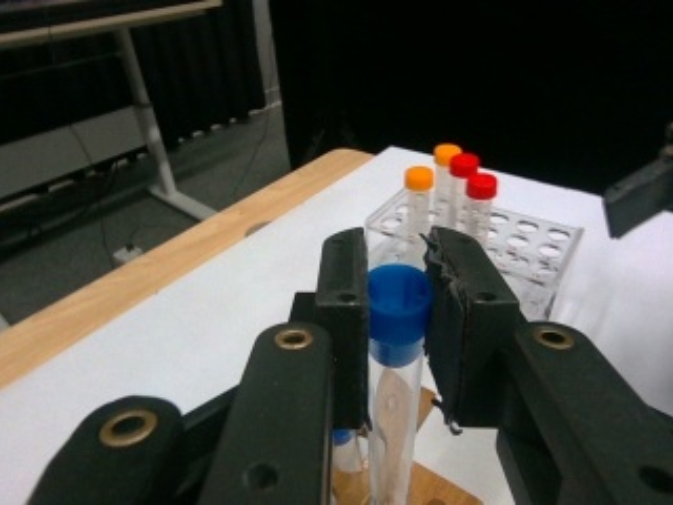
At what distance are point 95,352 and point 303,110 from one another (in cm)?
129.7

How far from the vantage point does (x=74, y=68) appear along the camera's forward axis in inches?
72.21

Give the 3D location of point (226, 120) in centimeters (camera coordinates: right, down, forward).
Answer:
(-60.8, -72.7, 254.5)

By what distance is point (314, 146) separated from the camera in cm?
161.3

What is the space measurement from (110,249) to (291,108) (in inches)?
31.64

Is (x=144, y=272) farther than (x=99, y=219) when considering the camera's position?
No

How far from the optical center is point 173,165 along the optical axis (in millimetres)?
2189

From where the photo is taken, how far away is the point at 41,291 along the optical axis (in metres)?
1.46

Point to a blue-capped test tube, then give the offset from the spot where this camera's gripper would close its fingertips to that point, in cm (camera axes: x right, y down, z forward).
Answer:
(396, 369), offset (-0.1, 1.7, -1.6)

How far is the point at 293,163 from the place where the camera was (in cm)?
168.3

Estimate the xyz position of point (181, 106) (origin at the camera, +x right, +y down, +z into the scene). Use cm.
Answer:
(-77.2, -73.2, 231.1)

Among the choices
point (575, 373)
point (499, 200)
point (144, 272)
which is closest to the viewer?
point (575, 373)

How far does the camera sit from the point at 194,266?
0.49 metres

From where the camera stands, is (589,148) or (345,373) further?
(589,148)

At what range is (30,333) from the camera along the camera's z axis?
42.4 cm

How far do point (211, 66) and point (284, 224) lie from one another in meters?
2.14

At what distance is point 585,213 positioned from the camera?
49.0 centimetres

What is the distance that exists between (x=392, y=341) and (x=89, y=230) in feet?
6.26
